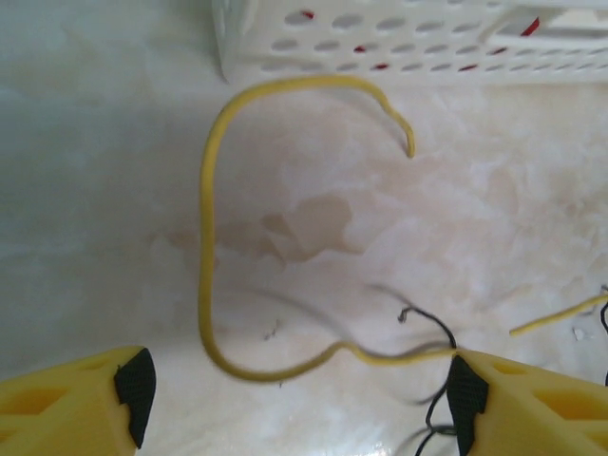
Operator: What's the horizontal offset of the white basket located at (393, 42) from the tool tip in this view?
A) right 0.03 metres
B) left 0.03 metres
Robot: A) right 0.03 metres
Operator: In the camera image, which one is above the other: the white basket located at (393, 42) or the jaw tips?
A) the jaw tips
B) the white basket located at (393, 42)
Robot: B) the white basket located at (393, 42)
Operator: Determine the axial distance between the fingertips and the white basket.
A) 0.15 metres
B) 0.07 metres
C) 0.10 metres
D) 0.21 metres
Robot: B) 0.07 metres
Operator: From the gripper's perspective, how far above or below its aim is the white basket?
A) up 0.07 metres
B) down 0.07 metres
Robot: A) up 0.07 metres
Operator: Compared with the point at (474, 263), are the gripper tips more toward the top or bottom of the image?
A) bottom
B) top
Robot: A) bottom
